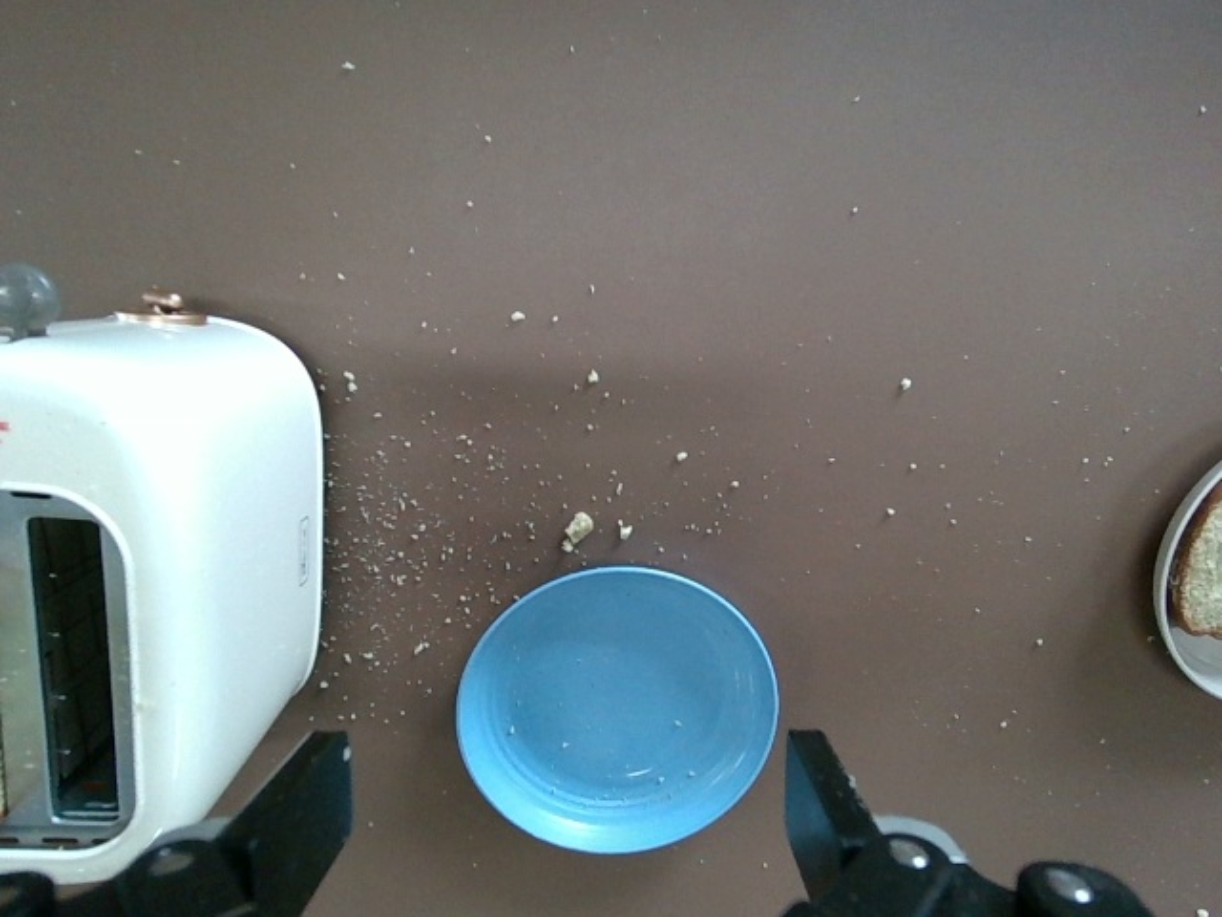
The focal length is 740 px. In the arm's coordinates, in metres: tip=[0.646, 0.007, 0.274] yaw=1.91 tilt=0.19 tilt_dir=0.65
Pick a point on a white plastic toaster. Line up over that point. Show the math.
White plastic toaster: at (193, 574)
Where the gripper would land: (571, 448)
Gap right in the image ~ -0.143 m
Gap up in the image ~ -0.007 m
Image right, in the arm's axes = (cos(yaw), sin(yaw)) = (cos(1.91), sin(1.91)) = (-0.333, 0.943)
Image up, in the arm's axes = (-sin(yaw), cos(yaw)) = (-0.943, -0.333)
Move = gap right * image right + gap up * image up = -0.143 * (-0.333, 0.943) + (-0.007) * (-0.943, -0.333) = (0.054, -0.133) m
New position = tip + move = (0.646, 0.007) + (0.054, -0.133) = (0.700, -0.126) m
Distance to move = sqrt(0.054**2 + (-0.133)**2) = 0.144 m
Lined up before moving (within 0.02 m)? 0.144 >= 0.02, so no
